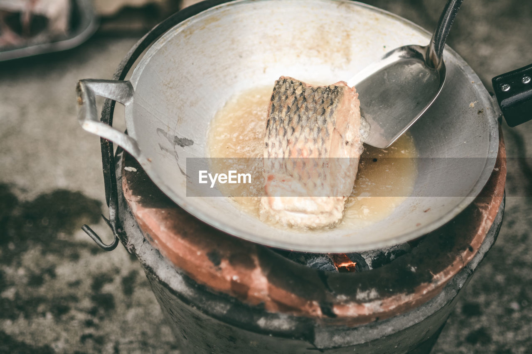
Q: Determine whether the fish fillet is narrower than 4 centimeters.
A: no
Q: Measure how far the clay stove seen at <297, 282> and the pan handle seen at <92, 115> are from each other. Roughly is fine.
A: 20 centimeters
Q: How much distance separates the camera from the clay stove seen at <297, 282>? Roughly is fine.
A: 37 centimeters
